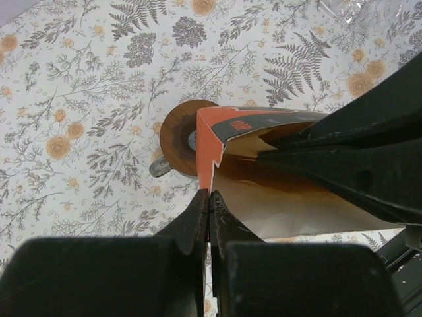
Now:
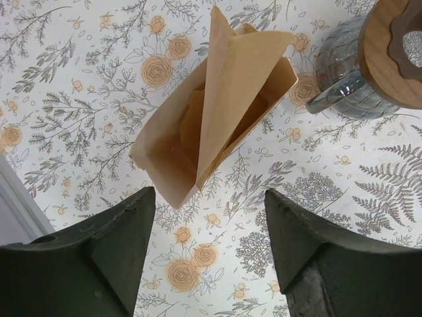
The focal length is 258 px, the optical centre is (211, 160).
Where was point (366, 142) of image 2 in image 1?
hidden
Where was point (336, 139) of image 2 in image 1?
[185, 192]
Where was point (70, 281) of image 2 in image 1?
on the gripper
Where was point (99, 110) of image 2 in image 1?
[12, 175]
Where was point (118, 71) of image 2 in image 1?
[29, 147]
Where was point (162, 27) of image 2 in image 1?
[63, 116]
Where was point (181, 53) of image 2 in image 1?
[76, 135]
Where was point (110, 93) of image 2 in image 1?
[22, 163]
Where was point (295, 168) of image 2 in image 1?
[157, 215]
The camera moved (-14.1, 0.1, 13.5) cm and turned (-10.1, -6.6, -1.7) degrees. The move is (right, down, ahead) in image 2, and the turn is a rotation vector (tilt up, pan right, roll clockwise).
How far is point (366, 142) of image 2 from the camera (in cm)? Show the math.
In image 1: hidden, so can't triangulate
Estimated depth: about 29.8 cm
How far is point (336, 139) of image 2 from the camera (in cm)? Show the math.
In image 1: (185, 192)
Lens distortion: small
Corrected for the turn = (185, 192) rotated by (10.1, 6.6, 1.7) degrees = (215, 146)
Parallax in x = 215 - 336 = -121 px
Pixels from centre = 215 - 211 = 4 px
Depth = (focal length * move right - pixels from centre * move ahead) / parallax = (258 * (-14.1) - 4 * 13.5) / (-121) = (-3637.8 - 54) / (-121) = -3691.8 / (-121) = 30.5 cm
